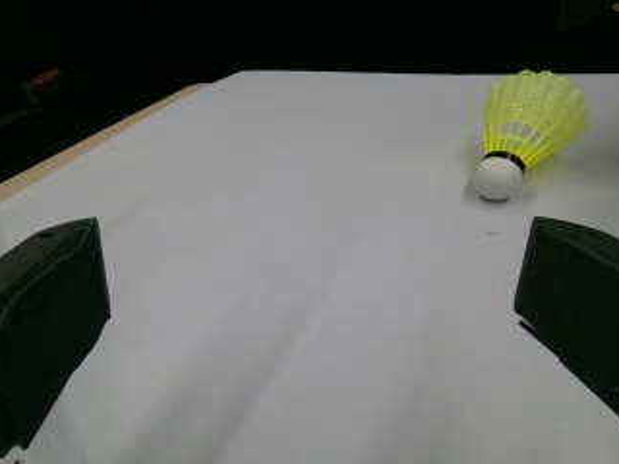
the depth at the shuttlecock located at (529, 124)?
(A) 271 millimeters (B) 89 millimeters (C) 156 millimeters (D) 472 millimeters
A
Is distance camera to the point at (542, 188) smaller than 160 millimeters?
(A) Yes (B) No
B
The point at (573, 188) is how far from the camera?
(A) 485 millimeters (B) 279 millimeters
B
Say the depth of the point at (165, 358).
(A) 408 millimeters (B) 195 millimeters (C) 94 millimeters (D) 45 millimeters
B
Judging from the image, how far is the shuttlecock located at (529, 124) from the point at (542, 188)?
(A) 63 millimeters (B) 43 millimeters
B
